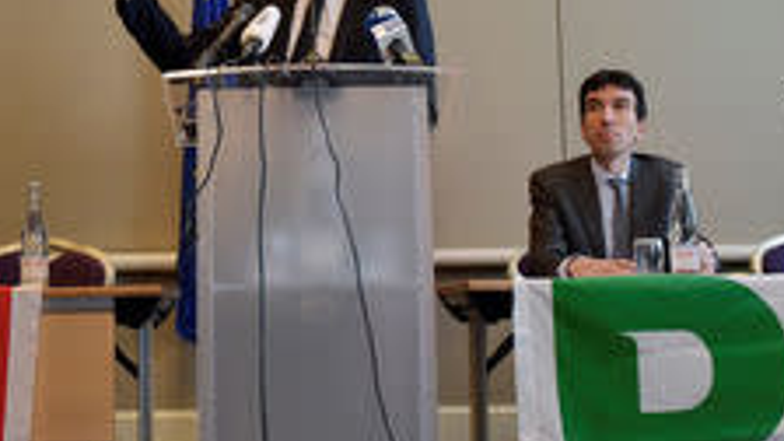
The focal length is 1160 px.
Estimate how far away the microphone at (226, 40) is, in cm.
196.8
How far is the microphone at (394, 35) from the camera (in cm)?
195.1
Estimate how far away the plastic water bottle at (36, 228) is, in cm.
256.2
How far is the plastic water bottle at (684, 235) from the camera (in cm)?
248.8
